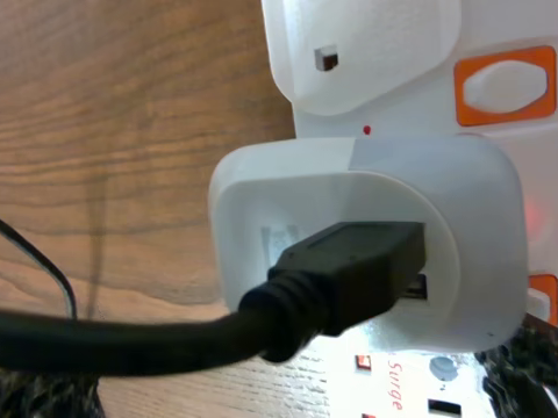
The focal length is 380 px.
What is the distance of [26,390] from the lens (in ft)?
0.223

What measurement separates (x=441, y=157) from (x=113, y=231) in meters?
0.171

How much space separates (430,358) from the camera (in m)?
0.105

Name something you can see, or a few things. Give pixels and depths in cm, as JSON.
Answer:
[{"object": "rounded white adapter", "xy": [398, 195], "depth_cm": 6.6}]

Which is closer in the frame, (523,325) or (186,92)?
(523,325)

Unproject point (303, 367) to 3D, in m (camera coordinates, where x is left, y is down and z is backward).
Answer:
(-0.010, 0.066, -0.158)

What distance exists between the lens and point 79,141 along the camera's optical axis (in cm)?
19.0

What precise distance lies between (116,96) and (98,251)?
0.084 m

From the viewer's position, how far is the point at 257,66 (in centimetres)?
13.9

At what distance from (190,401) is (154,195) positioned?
0.109m

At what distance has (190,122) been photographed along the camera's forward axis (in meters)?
0.157

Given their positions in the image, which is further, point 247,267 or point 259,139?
point 259,139

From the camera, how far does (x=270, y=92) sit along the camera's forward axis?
139 mm

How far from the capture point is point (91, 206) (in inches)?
7.74

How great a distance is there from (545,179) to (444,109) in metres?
0.028

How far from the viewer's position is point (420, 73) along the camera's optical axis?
89 mm

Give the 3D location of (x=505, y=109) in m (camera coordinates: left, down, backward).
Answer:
(-0.052, -0.023, -0.086)

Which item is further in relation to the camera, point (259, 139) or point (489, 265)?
point (259, 139)
